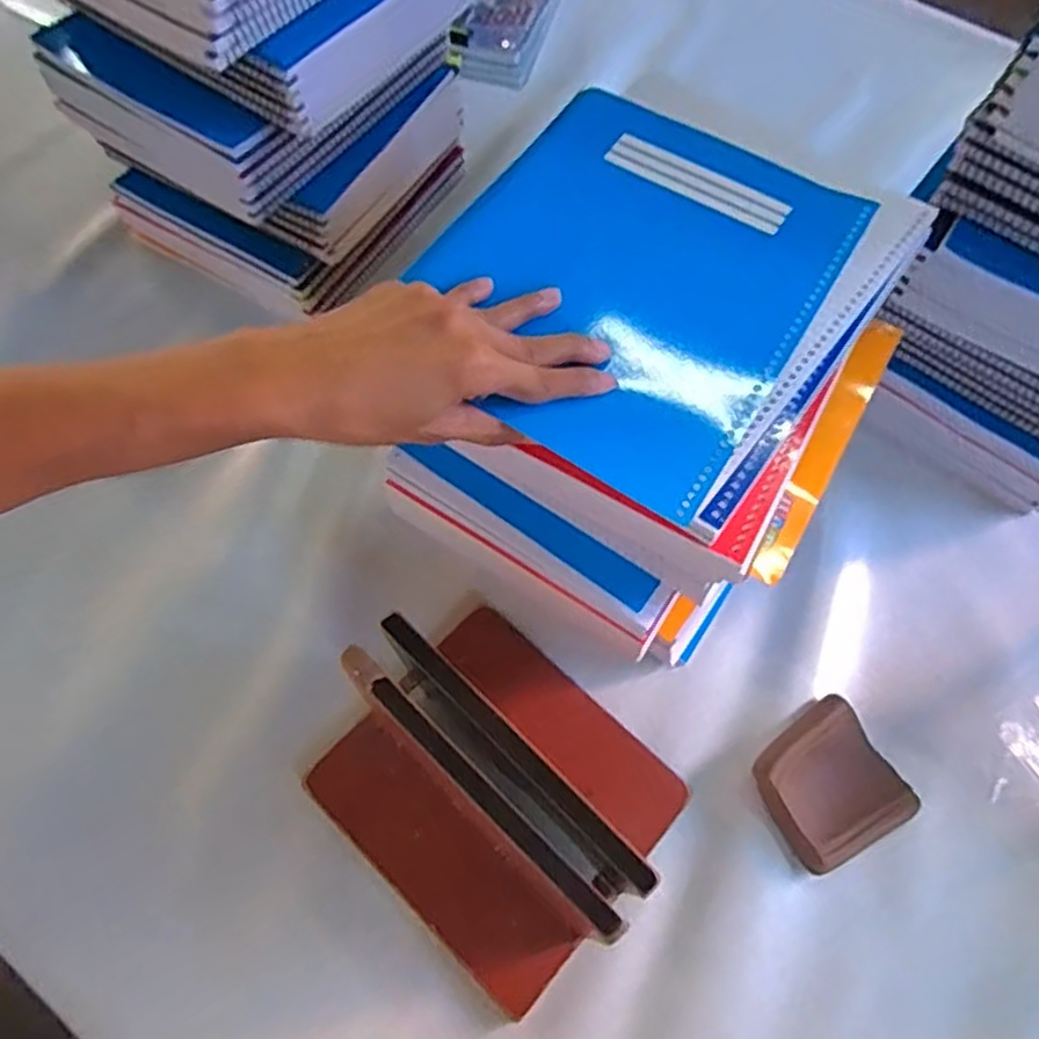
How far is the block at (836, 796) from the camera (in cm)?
50.6
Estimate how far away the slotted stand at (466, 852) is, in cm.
45.5
